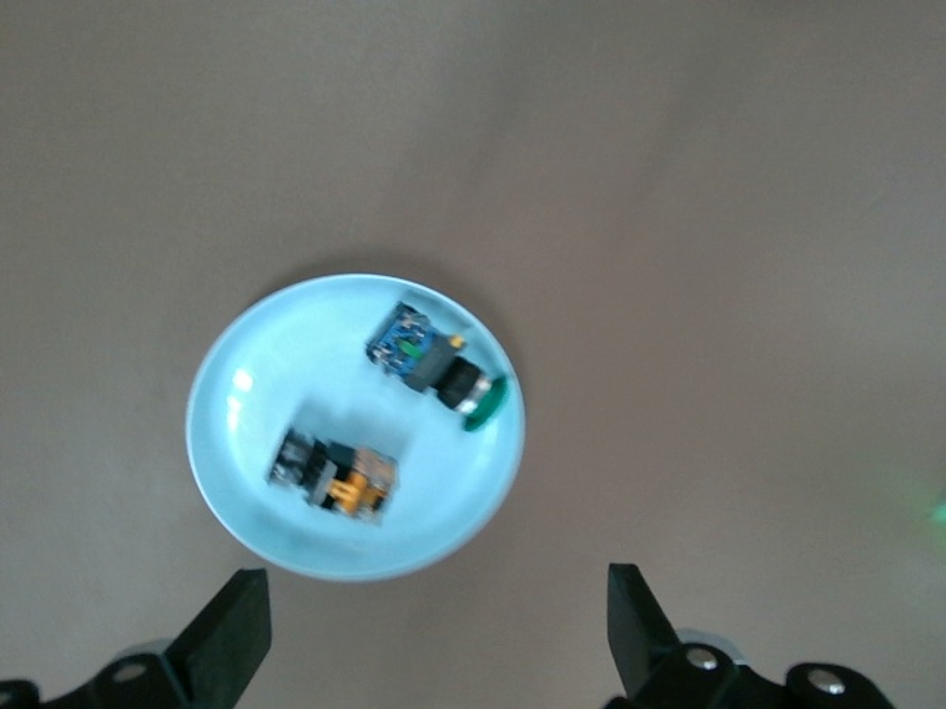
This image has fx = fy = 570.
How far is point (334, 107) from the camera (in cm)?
29.1
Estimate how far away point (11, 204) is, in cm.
27.4
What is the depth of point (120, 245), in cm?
28.8
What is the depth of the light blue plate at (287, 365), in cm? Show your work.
Actual size ≈ 18.5 cm
Edge pixels: (186, 427), (523, 427)
Apparent size = 523 - 186 = 337 px
Depth = focal length × actual size / apparent size = 570 × 18.5 / 337 = 31.3 cm
